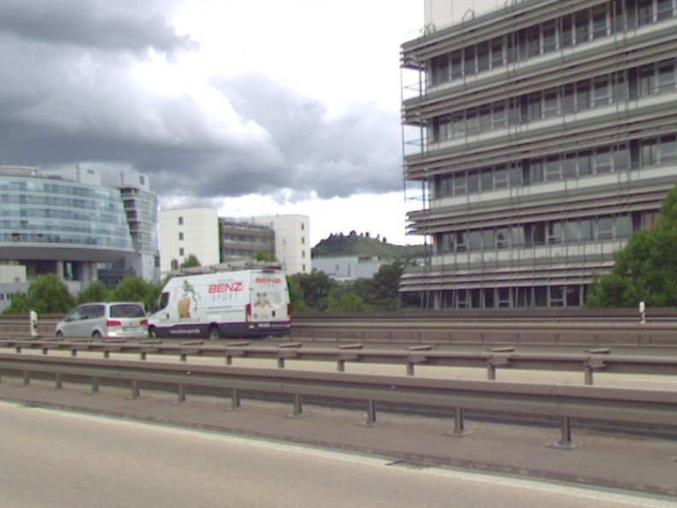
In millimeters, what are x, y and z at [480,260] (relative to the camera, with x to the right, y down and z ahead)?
(10409, 447, 61683)

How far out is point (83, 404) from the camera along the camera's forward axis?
13.4m

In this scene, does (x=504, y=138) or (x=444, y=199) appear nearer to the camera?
(x=504, y=138)

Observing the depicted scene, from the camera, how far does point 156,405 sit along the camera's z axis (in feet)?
42.0

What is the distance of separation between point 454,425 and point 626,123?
1869 inches

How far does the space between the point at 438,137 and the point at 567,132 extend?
1292 centimetres

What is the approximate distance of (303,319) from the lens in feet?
94.5

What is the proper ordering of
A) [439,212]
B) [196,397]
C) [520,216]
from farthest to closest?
1. [439,212]
2. [520,216]
3. [196,397]

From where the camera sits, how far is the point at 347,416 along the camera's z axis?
10.5m

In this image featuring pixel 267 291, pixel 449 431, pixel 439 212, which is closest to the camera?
pixel 449 431

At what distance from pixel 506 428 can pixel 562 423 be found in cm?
61

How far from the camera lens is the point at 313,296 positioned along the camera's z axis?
29.3m

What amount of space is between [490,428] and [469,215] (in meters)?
54.3

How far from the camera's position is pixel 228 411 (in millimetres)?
11706

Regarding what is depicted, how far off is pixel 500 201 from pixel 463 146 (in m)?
5.25

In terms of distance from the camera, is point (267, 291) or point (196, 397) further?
point (267, 291)

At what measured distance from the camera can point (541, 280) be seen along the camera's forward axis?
5563 cm

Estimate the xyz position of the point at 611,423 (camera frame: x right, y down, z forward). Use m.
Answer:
(2.81, 1.69, 8.54)

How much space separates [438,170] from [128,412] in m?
52.4

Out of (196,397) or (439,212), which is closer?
(196,397)

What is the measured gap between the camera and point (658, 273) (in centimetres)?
2942

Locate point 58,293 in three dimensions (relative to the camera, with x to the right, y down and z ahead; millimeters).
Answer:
(-23305, 3273, 72777)

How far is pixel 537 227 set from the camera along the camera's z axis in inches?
2308
